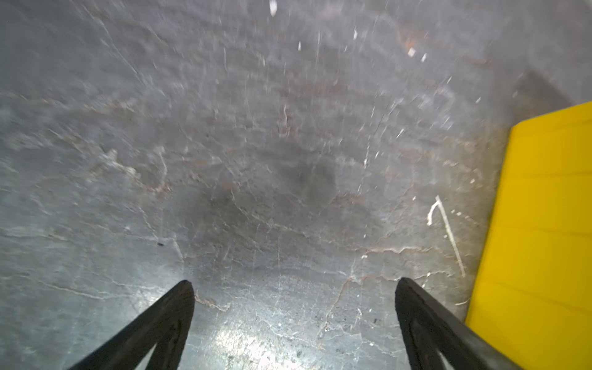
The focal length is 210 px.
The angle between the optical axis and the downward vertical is 15 degrees.
